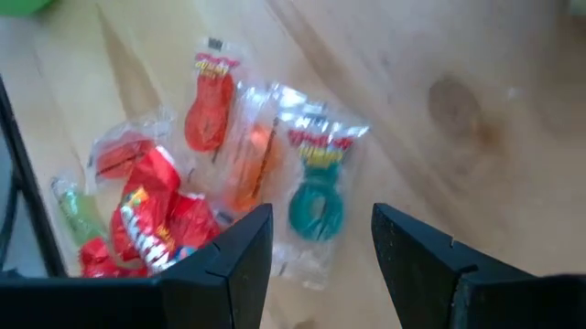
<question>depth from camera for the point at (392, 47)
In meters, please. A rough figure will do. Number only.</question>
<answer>0.12</answer>
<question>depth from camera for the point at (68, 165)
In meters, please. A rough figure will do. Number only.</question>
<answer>0.21</answer>
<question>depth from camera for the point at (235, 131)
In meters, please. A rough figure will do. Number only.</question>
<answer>0.15</answer>
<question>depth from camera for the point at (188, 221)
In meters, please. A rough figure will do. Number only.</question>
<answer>0.14</answer>
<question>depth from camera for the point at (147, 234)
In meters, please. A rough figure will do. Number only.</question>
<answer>0.14</answer>
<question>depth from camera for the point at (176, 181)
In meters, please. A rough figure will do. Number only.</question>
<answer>0.16</answer>
